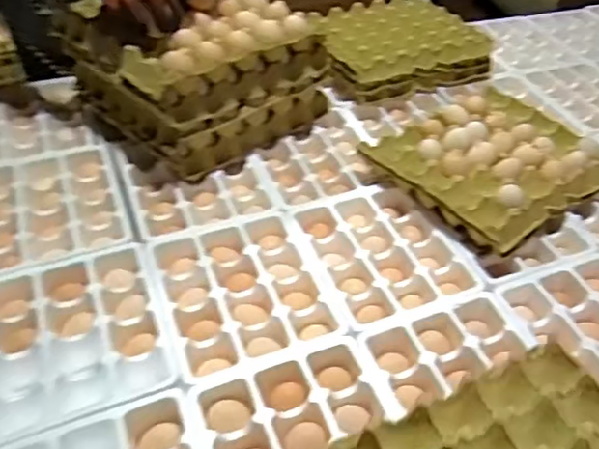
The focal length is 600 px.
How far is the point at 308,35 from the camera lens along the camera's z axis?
3.042ft

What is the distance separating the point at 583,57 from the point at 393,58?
495 millimetres

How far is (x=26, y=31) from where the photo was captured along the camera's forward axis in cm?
124.2

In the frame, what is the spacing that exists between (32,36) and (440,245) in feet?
2.868

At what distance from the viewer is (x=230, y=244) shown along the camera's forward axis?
838mm

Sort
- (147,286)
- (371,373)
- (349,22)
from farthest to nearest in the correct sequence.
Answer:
1. (349,22)
2. (147,286)
3. (371,373)

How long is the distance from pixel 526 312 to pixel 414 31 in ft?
2.077

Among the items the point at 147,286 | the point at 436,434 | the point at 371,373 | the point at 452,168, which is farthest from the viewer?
the point at 452,168

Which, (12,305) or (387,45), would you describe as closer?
(12,305)

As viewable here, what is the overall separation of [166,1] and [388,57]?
0.387 metres

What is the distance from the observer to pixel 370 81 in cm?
105.4

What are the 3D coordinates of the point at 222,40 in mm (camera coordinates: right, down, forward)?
(-99, -256, 893)

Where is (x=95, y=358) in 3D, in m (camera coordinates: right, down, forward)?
(-0.221, 0.152, 0.723)

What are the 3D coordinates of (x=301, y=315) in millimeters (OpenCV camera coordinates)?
(7, 113, 752)

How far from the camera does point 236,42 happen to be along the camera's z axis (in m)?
0.893

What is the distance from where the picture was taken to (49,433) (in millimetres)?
624

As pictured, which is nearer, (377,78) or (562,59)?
(377,78)

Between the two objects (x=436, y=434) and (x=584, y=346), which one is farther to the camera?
(x=584, y=346)

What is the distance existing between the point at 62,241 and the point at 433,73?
26.72 inches

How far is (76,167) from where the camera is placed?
3.188 ft

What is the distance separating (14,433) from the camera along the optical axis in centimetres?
63.8

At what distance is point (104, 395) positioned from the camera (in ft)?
2.235

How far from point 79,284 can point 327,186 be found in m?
0.353
